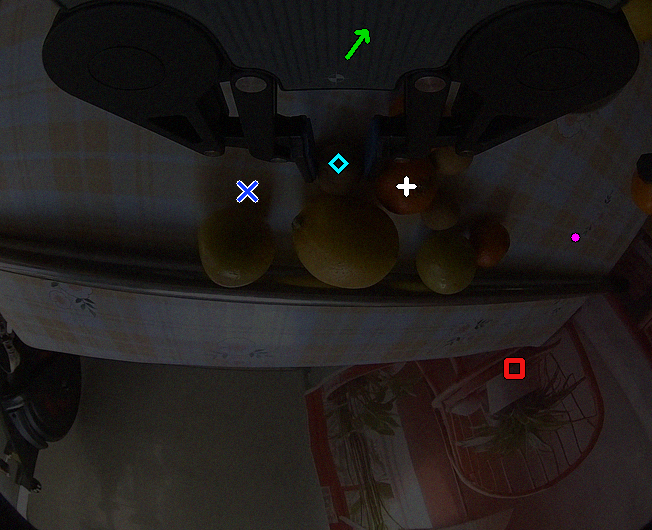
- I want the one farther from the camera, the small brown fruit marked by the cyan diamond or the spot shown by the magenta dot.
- The spot shown by the magenta dot
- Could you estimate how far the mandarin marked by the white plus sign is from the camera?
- 160 mm
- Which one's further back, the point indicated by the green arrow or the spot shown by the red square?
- The spot shown by the red square
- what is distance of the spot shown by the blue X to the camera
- 174 mm
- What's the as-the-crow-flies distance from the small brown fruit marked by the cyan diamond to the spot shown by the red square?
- 718 mm
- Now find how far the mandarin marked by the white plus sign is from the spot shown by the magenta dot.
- 275 mm
